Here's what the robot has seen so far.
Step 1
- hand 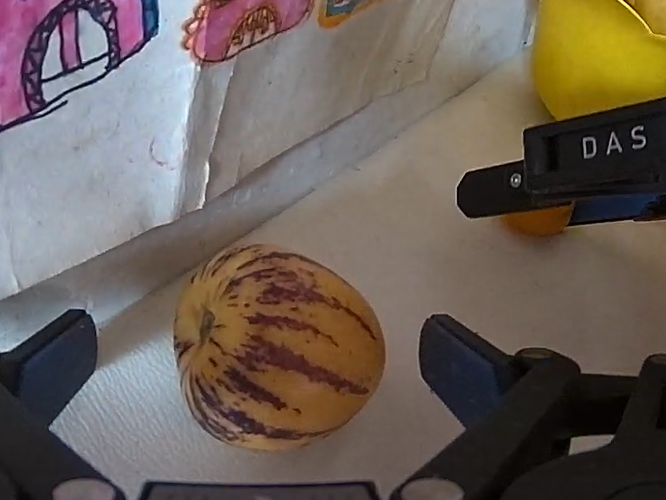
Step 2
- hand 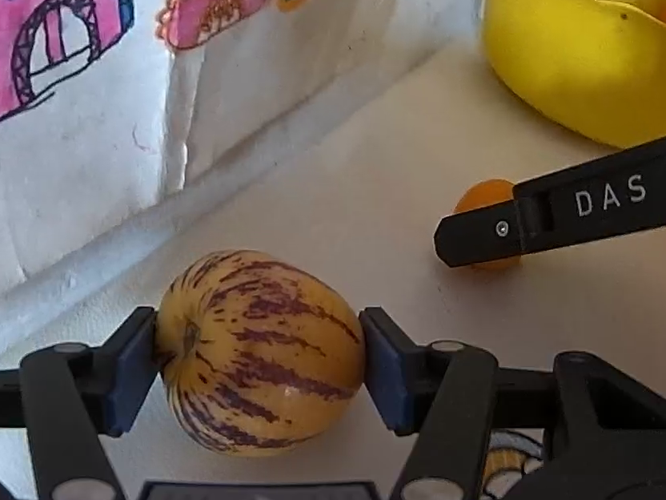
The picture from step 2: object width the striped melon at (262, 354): 0.046 metres
